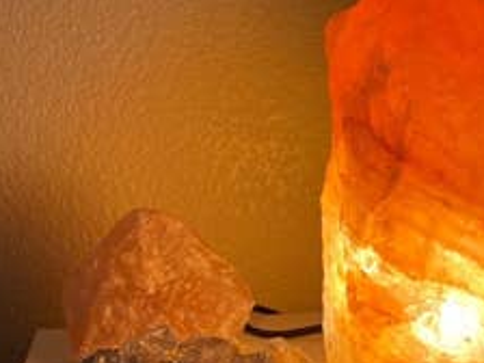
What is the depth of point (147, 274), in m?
0.615
